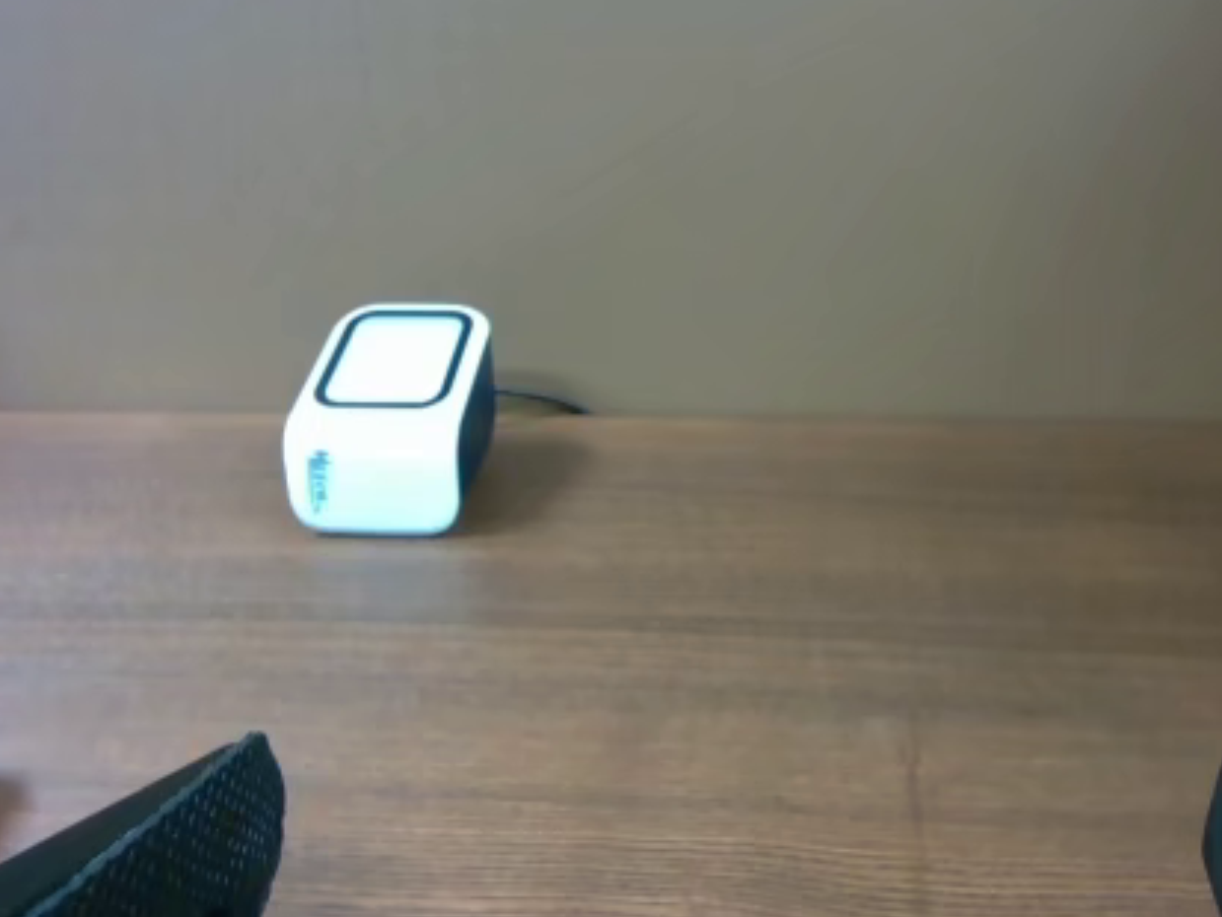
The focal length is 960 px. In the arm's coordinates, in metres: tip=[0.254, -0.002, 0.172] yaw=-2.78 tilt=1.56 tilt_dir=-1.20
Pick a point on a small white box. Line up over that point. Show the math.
Small white box: at (395, 403)
Where the gripper would land: below the image
Offset right in the image ≈ -0.183 m
Offset up in the image ≈ 0.379 m
Image right, in the arm's axes = (cos(yaw), sin(yaw)) = (cos(-2.78), sin(-2.78)) = (-0.935, -0.354)
Image up, in the arm's axes = (-sin(yaw), cos(yaw)) = (0.354, -0.935)
Move = offset right × image right + offset up × image up = -0.183 × (-0.935, -0.354) + 0.379 × (0.354, -0.935) = (0.305, -0.290) m
Target = tip + move = (0.254, -0.002) + (0.305, -0.290) = (0.559, -0.292) m
Distance to move = √(0.305² + (-0.290)²) = 0.421 m
Lined up before moving (within 0.02 m)? 0.421 ≥ 0.02, so no
